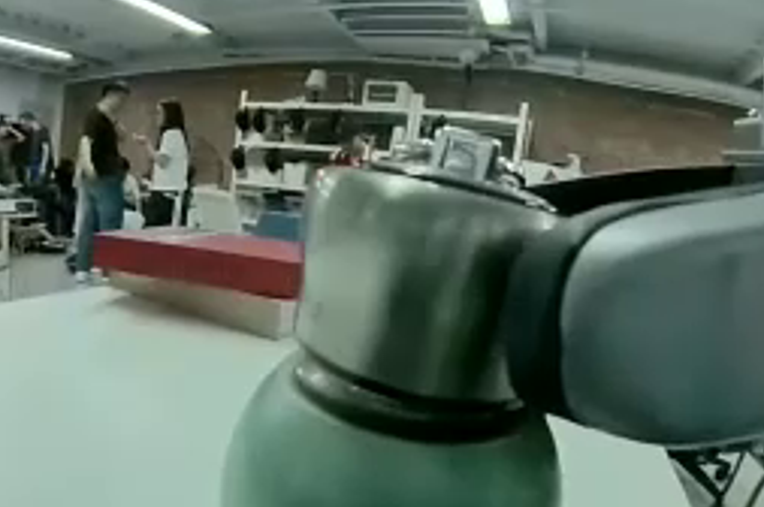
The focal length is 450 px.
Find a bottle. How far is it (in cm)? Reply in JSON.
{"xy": [388, 469], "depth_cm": 7.7}
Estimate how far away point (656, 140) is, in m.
3.647
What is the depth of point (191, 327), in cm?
40.3
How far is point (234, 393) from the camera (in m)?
0.290
